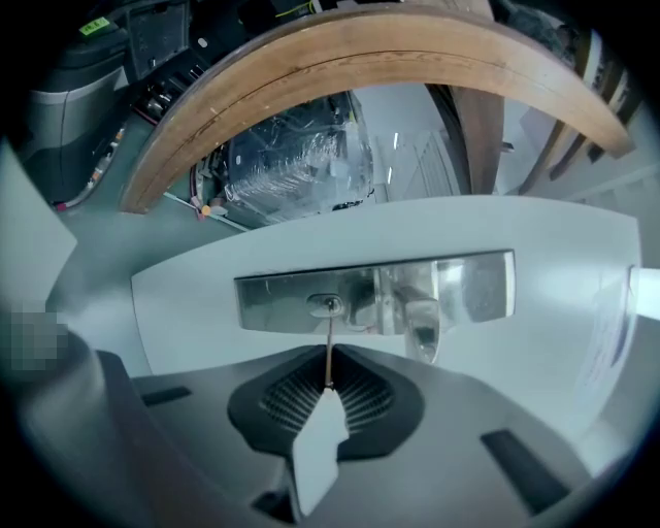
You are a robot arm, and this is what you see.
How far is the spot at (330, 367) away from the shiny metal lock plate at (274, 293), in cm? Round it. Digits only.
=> 10
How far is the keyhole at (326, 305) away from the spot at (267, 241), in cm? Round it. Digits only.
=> 10
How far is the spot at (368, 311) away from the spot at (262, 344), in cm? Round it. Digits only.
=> 14
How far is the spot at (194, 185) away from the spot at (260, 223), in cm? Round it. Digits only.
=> 55
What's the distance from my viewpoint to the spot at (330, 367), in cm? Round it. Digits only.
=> 10
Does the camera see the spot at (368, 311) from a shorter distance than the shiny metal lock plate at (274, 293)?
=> Yes.
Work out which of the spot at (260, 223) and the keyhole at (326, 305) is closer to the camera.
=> keyhole at (326, 305)
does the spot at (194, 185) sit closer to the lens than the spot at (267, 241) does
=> No.
